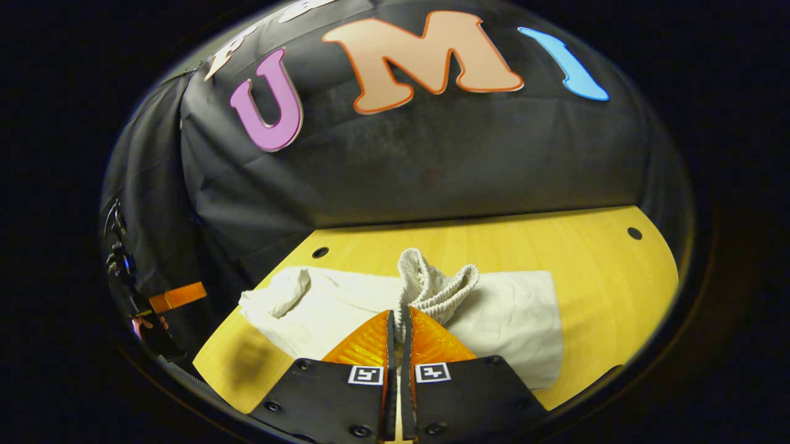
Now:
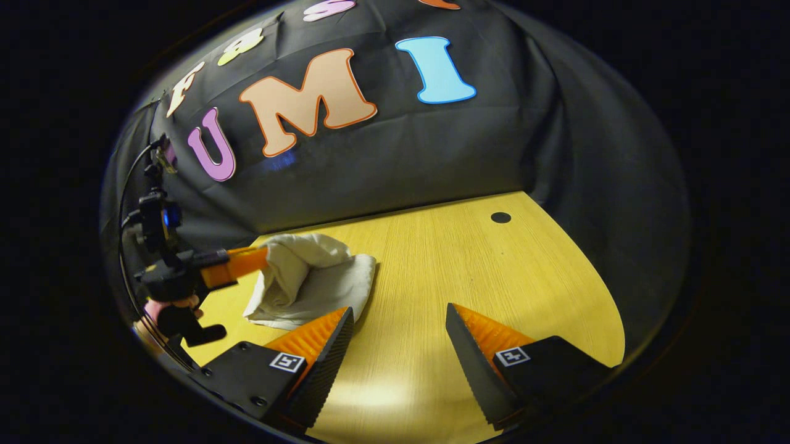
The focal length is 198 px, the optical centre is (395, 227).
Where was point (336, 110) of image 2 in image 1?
[473, 70]
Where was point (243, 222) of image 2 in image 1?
[296, 210]
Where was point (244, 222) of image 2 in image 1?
[297, 211]
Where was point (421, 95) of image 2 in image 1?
[566, 83]
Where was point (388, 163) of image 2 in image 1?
[538, 149]
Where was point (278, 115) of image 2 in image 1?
[386, 59]
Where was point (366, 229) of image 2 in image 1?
[499, 233]
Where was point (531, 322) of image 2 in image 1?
out of view
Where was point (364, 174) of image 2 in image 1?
[508, 159]
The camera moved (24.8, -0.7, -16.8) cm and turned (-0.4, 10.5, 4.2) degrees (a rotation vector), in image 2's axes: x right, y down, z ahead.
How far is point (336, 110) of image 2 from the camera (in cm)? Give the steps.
Match in image 1: (473, 70)
Lens distortion: too large to triangulate
Depth by eye ≈ 42.8 cm
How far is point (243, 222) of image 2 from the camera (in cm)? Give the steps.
Match in image 1: (296, 210)
Lens distortion: too large to triangulate
Depth by eye ≈ 69.1 cm
